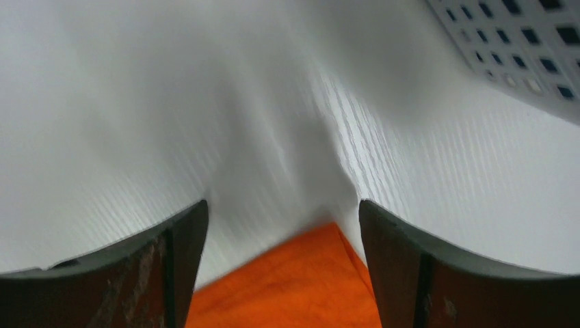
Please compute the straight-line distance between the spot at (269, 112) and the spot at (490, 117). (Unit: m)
0.116 m.
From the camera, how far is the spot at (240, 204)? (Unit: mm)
154 mm.
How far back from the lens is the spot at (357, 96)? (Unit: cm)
14.5 cm.
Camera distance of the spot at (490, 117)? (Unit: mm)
153 mm.
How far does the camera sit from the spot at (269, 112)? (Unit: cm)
14.4 cm.
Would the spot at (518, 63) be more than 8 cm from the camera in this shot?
Yes.
